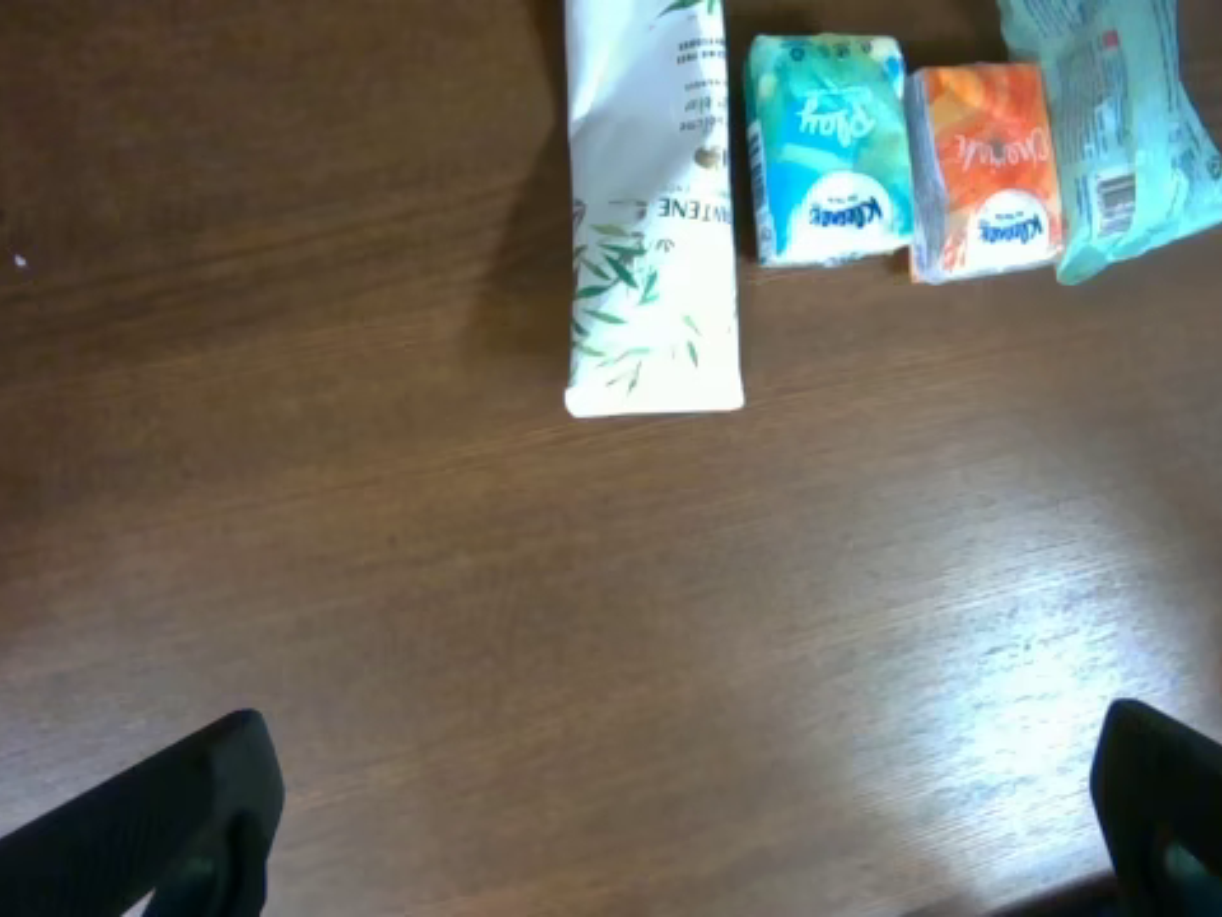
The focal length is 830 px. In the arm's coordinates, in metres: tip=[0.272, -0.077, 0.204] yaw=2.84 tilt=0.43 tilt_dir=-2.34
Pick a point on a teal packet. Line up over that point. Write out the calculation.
Teal packet: pixel (1144, 177)
Where the gripper would land: (570, 508)
Error right in the picture ≈ 0.205 m
Error up in the picture ≈ 0.123 m
Picture right, in the arm's axes = (cos(yaw), sin(yaw)) = (cos(2.84), sin(2.84)) = (-0.955, 0.297)
Picture up, in the arm's axes = (-sin(yaw), cos(yaw)) = (-0.297, -0.955)
Move = error right * picture right + error up * picture up = 0.205 * (-0.955, 0.297) + 0.123 * (-0.297, -0.955) = (-0.232, -0.057) m
Target = tip + move = (0.272, -0.077) + (-0.232, -0.057) = (0.040, -0.134) m
Length of the move = sqrt((-0.232)^2 + (-0.057)^2) = 0.239 m
Already lined up (within 0.02 m)? 0.239 >= 0.02, so no
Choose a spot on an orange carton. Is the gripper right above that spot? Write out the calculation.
Orange carton: pixel (976, 105)
Where the gripper would land: (570, 508)
Error right in the picture ≈ 0.142 m
Error up in the picture ≈ 0.147 m
Picture right, in the arm's axes = (cos(yaw), sin(yaw)) = (cos(2.84), sin(2.84)) = (-0.955, 0.297)
Picture up, in the arm's axes = (-sin(yaw), cos(yaw)) = (-0.297, -0.955)
Move = error right * picture right + error up * picture up = 0.142 * (-0.955, 0.297) + 0.147 * (-0.297, -0.955) = (-0.179, -0.098) m
Target = tip + move = (0.272, -0.077) + (-0.179, -0.098) = (0.093, -0.175) m
Length of the move = sqrt((-0.179)^2 + (-0.098)^2) = 0.204 m
Lined up (within 0.02 m)? 0.204 >= 0.02, so no
